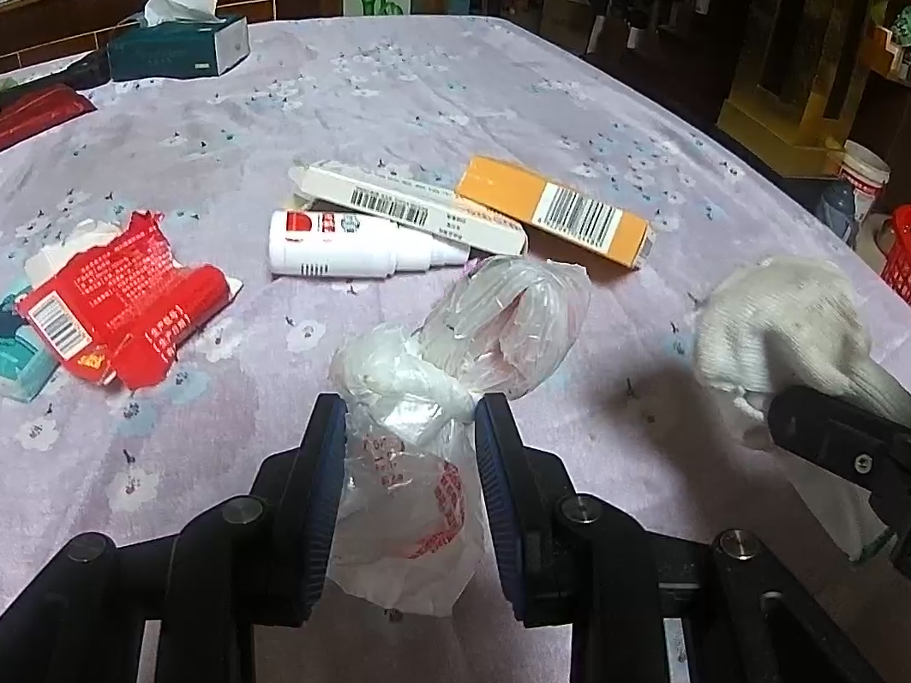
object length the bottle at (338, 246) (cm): 9.2
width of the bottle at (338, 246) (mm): 28
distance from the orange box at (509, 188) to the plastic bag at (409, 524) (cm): 19.4
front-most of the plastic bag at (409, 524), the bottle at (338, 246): plastic bag
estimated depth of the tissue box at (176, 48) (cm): 46.5
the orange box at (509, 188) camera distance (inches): 10.3
